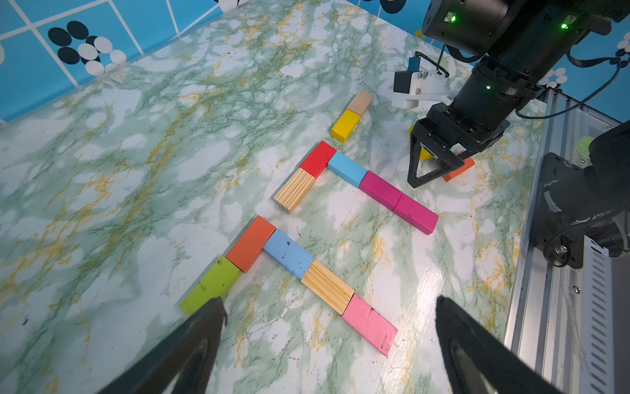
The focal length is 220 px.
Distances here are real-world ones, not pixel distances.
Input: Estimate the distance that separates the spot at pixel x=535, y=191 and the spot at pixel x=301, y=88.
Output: 0.454 meters
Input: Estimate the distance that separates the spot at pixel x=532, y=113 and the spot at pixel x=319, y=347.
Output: 0.605 meters
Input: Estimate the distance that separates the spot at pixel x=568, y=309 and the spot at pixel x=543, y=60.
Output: 0.313 meters
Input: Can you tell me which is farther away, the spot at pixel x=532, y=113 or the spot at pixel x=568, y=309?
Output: the spot at pixel x=532, y=113
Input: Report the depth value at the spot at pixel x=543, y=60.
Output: 0.195 meters
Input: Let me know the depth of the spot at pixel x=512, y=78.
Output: 0.213 meters
